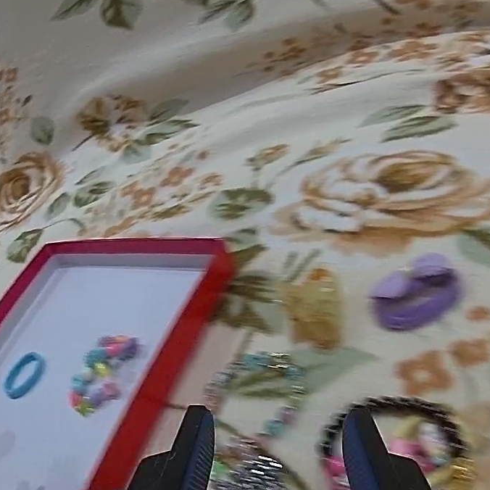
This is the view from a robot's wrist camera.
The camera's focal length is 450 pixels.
**Question:** Looking at this photo's reflection in a mirror, which side of the picture is the purple hair clip on, left or right?
**Answer:** left

**Question:** Want the purple hair clip farther from the image centre? Push it from which side, right or left?
**Answer:** left

